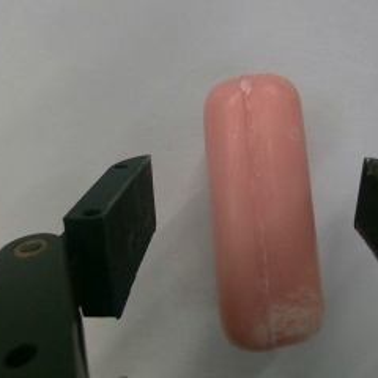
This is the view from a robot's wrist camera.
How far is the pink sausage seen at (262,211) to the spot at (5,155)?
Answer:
Roughly 0.121 m
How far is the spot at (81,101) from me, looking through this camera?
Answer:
Roughly 0.159 m
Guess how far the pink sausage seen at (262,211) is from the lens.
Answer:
Roughly 0.092 m
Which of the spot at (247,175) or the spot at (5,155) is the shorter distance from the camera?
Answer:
The spot at (247,175)
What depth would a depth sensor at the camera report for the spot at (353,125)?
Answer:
Roughly 0.144 m
